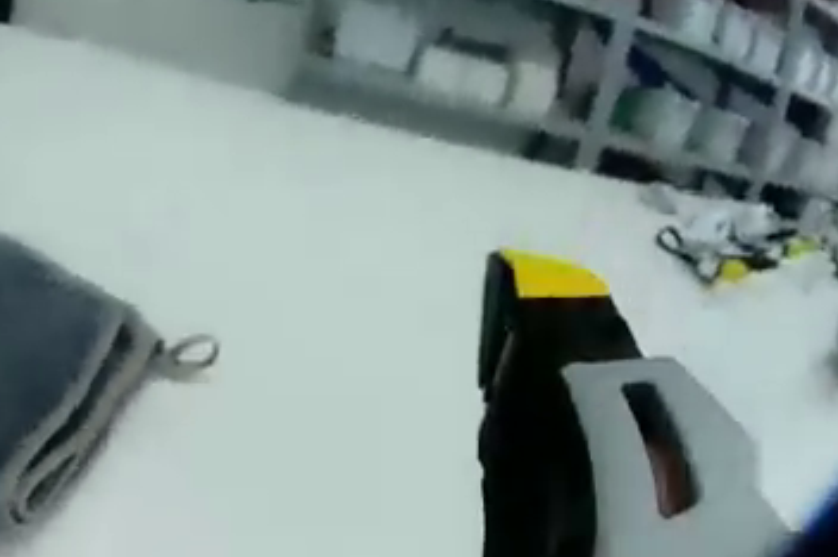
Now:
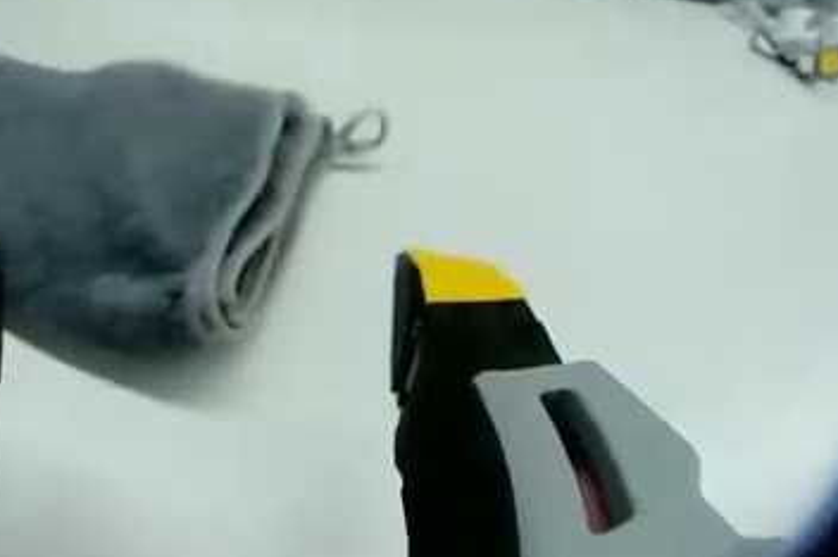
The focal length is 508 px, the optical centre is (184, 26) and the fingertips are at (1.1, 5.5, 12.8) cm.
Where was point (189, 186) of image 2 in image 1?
[16, 387]
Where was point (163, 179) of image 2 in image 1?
out of view
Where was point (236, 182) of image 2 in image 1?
[57, 394]
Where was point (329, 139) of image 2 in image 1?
[159, 356]
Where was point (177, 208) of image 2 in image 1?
[0, 406]
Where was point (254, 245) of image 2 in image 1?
[51, 468]
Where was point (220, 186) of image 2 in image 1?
[41, 396]
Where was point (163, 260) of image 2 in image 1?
out of view
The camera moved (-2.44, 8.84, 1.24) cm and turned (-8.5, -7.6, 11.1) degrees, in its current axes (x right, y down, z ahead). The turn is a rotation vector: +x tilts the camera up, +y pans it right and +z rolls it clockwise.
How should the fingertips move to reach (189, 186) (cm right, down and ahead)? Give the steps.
Match in image 1: (16, 387)
Lens distortion: too large to triangulate
Estimated depth: about 21.2 cm
Right of the camera: about 0.2 cm
Down from the camera: about 7.0 cm
From the fingertips = (right, down, depth) - fingertips = (0.2, 7.0, 21.2) - (1.1, 5.5, 12.8) = (-0.9, 1.5, 8.4) cm
If I closed now, would that point be between the fingertips? no
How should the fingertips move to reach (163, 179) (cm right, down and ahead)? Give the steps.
Match in image 1: out of view, so can't triangulate
Estimated depth: about 21.7 cm
Right of the camera: about -1.0 cm
Down from the camera: about 6.8 cm
From the fingertips = (right, down, depth) - fingertips = (-1.0, 6.8, 21.7) - (1.1, 5.5, 12.8) = (-2.1, 1.3, 8.9) cm
If I closed now, would that point be between the fingertips? no
